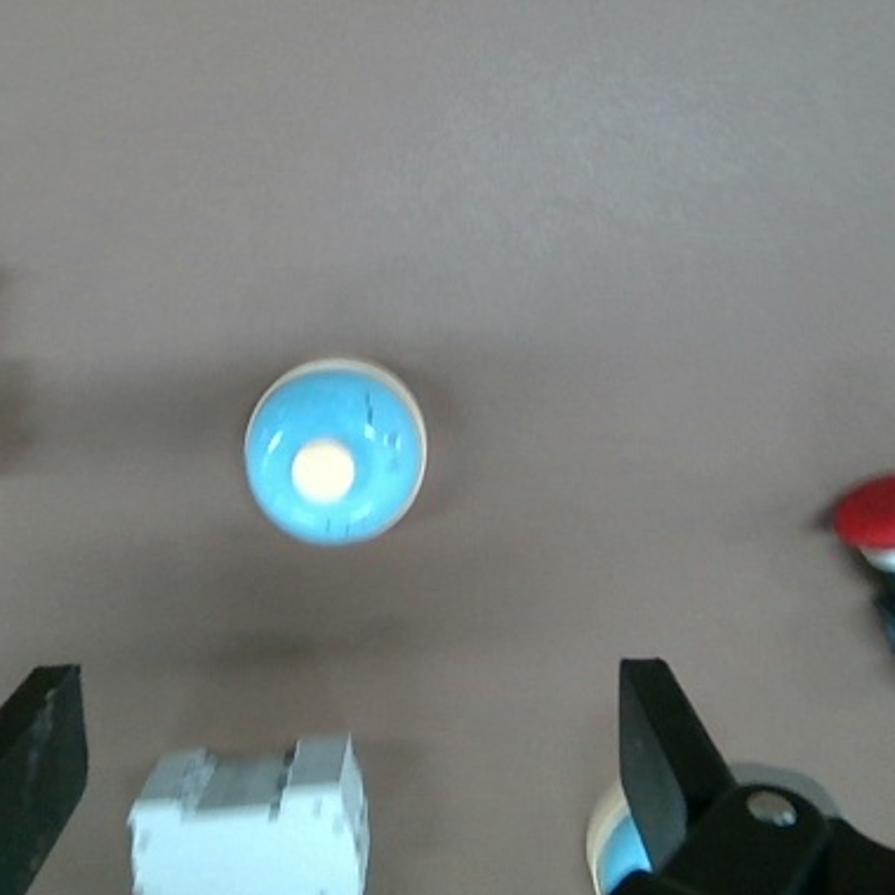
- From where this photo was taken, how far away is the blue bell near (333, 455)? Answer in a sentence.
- The depth at the blue bell near (333, 455) is 29.4 cm.
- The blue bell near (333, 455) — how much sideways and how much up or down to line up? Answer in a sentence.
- To point right at the blue bell near (333, 455), I need to shift 1.3 cm left and 1.0 cm up.
